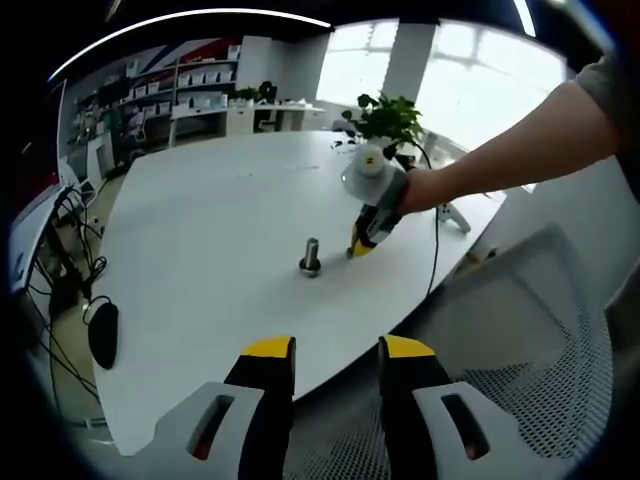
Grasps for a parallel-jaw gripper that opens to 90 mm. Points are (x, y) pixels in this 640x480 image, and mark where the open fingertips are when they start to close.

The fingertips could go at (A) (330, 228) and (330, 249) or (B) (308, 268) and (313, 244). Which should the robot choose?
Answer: B

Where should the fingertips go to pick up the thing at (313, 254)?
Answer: [[296, 252], [325, 260]]

